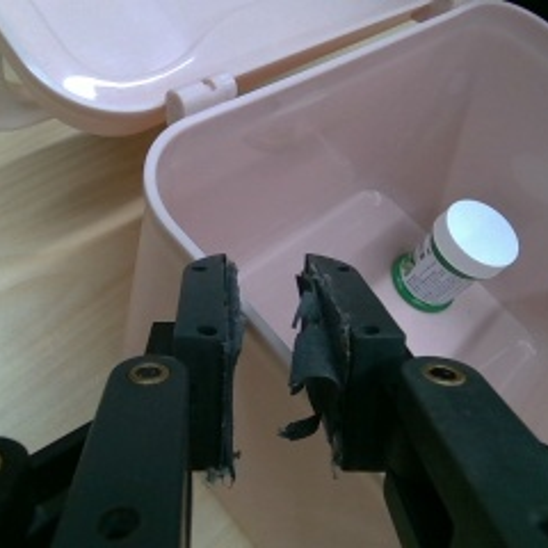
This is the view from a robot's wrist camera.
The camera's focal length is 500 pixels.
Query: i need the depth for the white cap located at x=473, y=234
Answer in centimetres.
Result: 24.4 cm
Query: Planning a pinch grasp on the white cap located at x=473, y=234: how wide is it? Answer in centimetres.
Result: 3.8 cm
